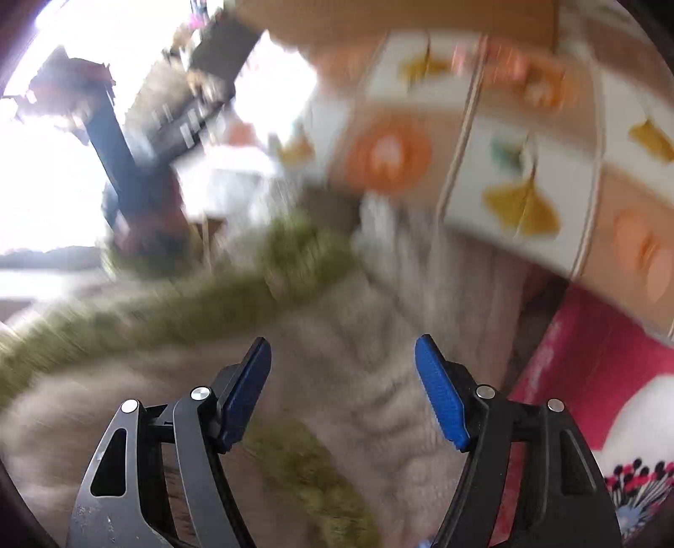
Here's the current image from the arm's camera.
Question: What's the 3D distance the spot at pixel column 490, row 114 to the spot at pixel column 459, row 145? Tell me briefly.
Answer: Estimated: 3.3 centimeters.

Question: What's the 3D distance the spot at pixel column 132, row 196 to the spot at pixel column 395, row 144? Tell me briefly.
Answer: Estimated: 20.4 centimeters.

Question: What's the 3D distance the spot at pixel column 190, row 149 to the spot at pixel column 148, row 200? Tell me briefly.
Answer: Estimated: 5.7 centimeters.

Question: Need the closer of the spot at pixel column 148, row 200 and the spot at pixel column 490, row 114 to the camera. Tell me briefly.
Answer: The spot at pixel column 490, row 114 is the nearer one.

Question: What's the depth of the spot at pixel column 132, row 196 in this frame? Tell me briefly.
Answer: About 14.6 centimeters from the camera.

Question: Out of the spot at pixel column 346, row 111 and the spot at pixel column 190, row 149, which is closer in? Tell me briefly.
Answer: The spot at pixel column 190, row 149, by the look of it.

